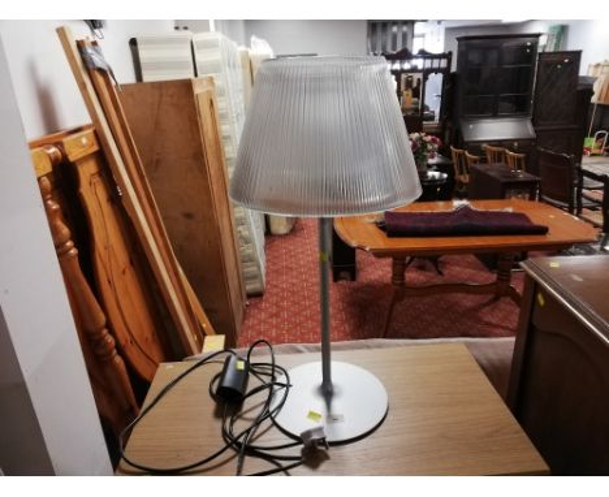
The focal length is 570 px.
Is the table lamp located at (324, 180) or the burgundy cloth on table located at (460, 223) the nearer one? The table lamp is nearer the lens.
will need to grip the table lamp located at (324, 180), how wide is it It measures about 32.1 centimetres.
